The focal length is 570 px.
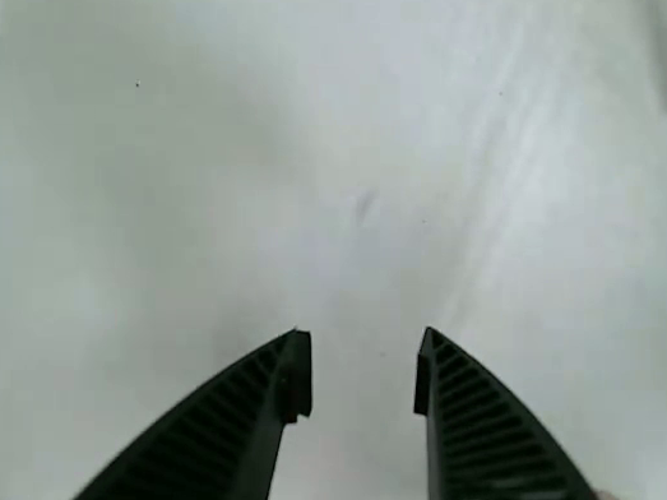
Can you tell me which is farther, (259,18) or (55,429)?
(55,429)

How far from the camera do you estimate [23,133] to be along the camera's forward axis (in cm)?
20.4

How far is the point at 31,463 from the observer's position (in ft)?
0.752

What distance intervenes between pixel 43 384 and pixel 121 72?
0.121 m

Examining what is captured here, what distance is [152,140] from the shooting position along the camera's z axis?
0.196 meters

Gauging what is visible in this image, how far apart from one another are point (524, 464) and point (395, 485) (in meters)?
0.126

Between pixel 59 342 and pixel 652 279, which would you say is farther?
pixel 59 342

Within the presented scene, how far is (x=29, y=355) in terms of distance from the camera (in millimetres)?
220

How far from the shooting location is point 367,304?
0.193m

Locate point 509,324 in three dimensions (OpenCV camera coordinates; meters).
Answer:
(0.057, 0.024, 0.186)

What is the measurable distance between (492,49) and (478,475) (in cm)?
13.0

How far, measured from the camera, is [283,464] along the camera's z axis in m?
0.210

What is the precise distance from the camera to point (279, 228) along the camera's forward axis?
0.194 m

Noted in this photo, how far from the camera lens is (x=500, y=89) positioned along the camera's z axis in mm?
174

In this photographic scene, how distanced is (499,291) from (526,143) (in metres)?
0.047

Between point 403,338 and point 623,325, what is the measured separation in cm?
6.9

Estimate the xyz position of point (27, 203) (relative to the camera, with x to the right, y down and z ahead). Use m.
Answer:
(-0.109, -0.017, 0.208)

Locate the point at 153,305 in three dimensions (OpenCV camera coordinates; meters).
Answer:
(-0.065, 0.020, 0.207)

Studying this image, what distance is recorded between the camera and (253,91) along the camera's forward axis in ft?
0.614

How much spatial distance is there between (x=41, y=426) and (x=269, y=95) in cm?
15.6

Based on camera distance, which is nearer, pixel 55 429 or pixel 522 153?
pixel 522 153
